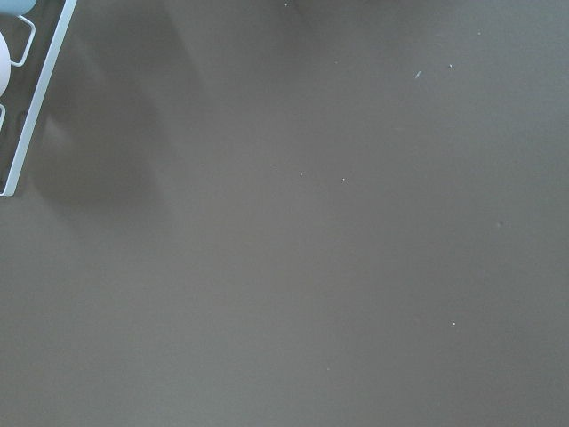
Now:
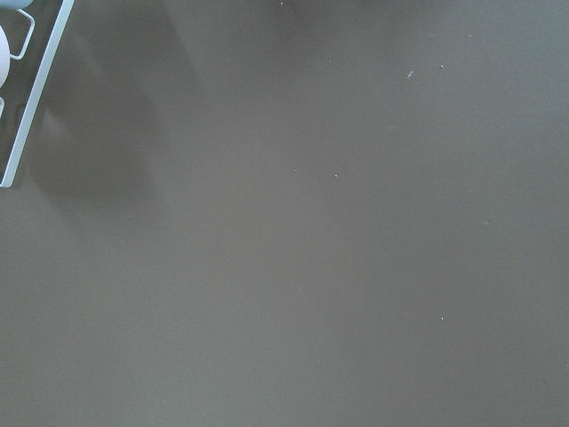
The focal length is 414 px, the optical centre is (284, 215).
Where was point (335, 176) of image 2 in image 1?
[343, 180]
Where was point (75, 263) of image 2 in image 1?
[79, 272]
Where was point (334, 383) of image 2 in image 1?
[345, 392]
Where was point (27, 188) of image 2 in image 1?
[29, 196]
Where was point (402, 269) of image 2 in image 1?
[412, 274]
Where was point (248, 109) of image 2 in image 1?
[253, 113]
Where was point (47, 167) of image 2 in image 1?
[49, 175]
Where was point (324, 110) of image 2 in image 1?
[330, 113]
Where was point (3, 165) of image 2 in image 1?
[4, 173]
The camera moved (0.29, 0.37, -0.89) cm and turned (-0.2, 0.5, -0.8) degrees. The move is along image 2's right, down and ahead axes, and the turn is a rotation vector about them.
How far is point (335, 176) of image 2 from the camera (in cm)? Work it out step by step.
In image 1: (343, 180)
Lens distortion: small
With the camera's turn undone = (343, 180) rotated by (0.2, -0.5, 0.8) degrees = (340, 179)
Shift in x = 340 − 335 = 5 px, too small to triangulate
Depth ≈ 41.8 cm
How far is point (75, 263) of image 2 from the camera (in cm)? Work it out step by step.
In image 1: (79, 272)
Lens distortion: small
With the camera's turn undone = (79, 272) rotated by (0.2, -0.5, 0.8) degrees = (74, 268)
Shift in y = 268 − 263 = 5 px, too small to triangulate
Depth ≈ 42.2 cm
